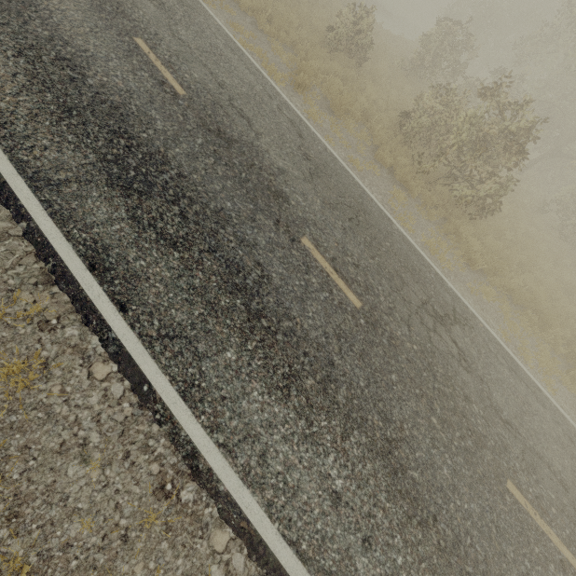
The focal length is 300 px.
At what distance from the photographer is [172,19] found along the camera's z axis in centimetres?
777

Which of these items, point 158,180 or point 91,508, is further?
point 158,180

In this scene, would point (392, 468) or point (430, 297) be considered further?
point (430, 297)

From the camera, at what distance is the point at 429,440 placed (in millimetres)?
5060

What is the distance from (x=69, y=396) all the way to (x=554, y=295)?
15.0 meters

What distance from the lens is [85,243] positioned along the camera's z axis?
3992 mm

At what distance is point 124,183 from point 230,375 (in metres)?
3.43

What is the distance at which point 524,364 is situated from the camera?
8.25m

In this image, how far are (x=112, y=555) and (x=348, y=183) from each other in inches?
325

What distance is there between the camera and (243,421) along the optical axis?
3.85 metres

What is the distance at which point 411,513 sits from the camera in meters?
4.30

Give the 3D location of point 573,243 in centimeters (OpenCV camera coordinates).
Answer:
(1452, -225, 1539)

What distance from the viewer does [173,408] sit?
3574 mm

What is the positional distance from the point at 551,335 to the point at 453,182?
20.9 feet

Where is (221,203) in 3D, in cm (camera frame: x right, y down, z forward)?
(-122, -153, 540)

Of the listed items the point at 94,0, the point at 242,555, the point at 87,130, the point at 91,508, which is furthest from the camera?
the point at 94,0

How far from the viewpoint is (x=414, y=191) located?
10110mm

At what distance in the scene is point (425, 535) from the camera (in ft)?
13.9

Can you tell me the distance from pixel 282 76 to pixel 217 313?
30.1 ft

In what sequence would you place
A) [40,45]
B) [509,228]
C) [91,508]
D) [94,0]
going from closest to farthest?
[91,508], [40,45], [94,0], [509,228]

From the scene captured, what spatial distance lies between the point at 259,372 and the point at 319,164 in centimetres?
582

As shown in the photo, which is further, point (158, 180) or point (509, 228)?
point (509, 228)

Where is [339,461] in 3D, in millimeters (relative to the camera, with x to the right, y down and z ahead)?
(718, 2433, 4174)
